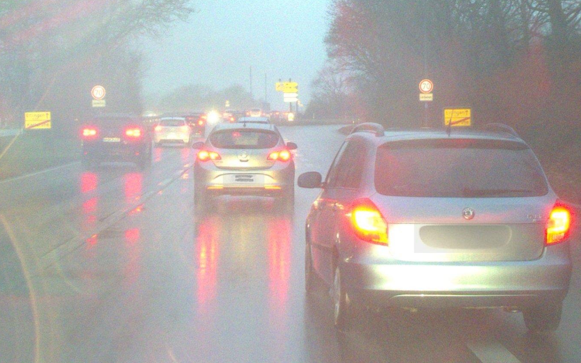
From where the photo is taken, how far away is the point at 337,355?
9.35m

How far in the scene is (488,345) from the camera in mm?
9379

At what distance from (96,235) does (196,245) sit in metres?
26.2

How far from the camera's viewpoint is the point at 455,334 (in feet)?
30.5

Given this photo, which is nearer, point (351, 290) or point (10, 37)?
point (351, 290)

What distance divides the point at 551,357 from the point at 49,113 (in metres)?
42.4

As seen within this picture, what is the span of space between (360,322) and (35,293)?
42048mm

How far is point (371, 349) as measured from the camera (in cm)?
933

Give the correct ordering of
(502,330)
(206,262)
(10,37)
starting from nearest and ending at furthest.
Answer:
(502,330)
(206,262)
(10,37)

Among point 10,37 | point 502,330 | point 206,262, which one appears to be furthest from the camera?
point 10,37

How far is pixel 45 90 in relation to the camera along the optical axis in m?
50.4

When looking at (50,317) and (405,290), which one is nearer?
(405,290)

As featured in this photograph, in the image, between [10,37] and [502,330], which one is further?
[10,37]

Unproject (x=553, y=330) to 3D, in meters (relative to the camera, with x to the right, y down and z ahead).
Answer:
(1.66, 0.94, 9.37)

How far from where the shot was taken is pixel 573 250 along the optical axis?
31.0ft

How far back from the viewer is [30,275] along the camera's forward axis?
1983 inches

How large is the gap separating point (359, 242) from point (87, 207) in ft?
138

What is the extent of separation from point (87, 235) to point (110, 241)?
2.70 feet

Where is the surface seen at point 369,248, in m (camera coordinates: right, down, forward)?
(0.50, 0.42, 9.37)

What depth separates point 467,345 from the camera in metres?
9.32

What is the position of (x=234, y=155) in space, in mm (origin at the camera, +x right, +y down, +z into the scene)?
(-955, -426, 24915)

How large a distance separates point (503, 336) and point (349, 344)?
1.00 metres

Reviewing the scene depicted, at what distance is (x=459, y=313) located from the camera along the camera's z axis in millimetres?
9386
